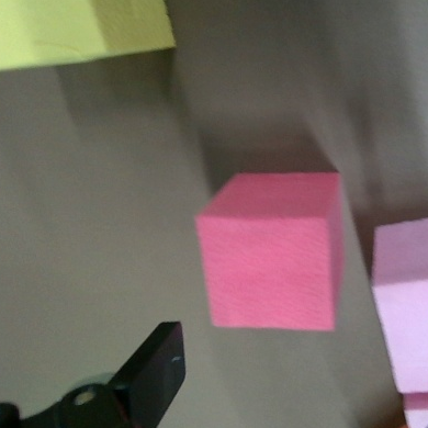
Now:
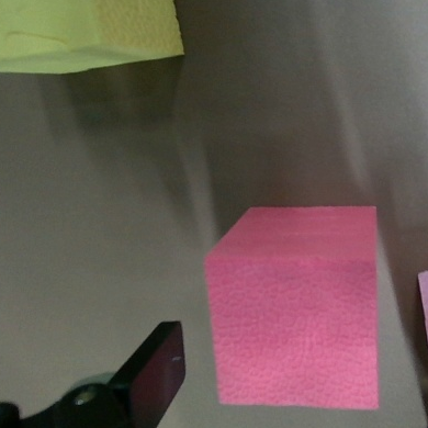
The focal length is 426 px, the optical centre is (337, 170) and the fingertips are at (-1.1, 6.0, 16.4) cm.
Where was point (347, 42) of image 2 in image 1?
[312, 35]
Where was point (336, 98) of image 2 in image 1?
[305, 83]
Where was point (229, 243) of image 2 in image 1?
[217, 204]
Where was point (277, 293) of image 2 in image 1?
[254, 244]
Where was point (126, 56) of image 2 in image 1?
[126, 53]
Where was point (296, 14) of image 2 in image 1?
[267, 10]
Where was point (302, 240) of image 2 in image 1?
[273, 203]
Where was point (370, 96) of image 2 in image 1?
[333, 81]
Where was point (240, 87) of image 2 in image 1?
[223, 73]
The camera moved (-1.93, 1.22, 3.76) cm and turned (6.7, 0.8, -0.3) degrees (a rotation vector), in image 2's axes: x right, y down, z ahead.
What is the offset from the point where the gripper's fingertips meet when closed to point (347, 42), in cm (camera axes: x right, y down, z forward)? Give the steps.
Match in image 1: (312, 35)
Lens distortion: small
Corrected for the turn = (312, 35) rotated by (-6.7, -0.8, 0.3) degrees = (307, 88)
Disparity in y = 88 − 42 = 46 px
Pixels from centre = 88 − 170 = -82 px
Depth = (focal length × move down − pixels from centre × move ahead) / disparity = (426 × 1.22 − (-82) × 3.76) / 46 = (519.72 − (-308.32)) / 46 = 828.04 / 46 = 18.0 cm
Right of the camera = (x − centre x) × depth / focal length = (347 − 337) × 18.0 / 426 = 0.4 cm
Down from the camera = (y − centre y) × depth / focal length = (42 − 170) × 18.0 / 426 = -5.4 cm
From the fingertips = (right, down, depth) − fingertips = (0.4, -5.4, 18.0) − (-1.1, 6.0, 16.4) = (1.5, -11.4, 1.6) cm
If I closed now, would that point be between the fingertips? no
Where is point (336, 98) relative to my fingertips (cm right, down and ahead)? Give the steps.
Match in image 1: (305, 83)
Lens distortion: small
Corrected for the turn = (305, 83) rotated by (-6.7, -0.8, 0.3) degrees = (300, 134)
Disparity in x = 300 − 336 = -36 px
Pixels from centre = 300 − 337 = -37 px
Depth = (focal length × move right − pixels from centre × move ahead) / disparity = (426 × (-1.93) − (-37) × 3.76) / (-36) = (-822.18 − (-139.12)) / (-36) = -683.06 / (-36) = 19.0 cm
Right of the camera = (x − centre x) × depth / focal length = (336 − 337) × 19.0 / 426 = 0.0 cm
Down from the camera = (y − centre y) × depth / focal length = (98 − 170) × 19.0 / 426 = -3.2 cm
From the fingertips = (right, down, depth) − fingertips = (0.0, -3.2, 19.0) − (-1.1, 6.0, 16.4) = (1.1, -9.2, 2.6) cm
If I closed now, would that point be between the fingertips? no
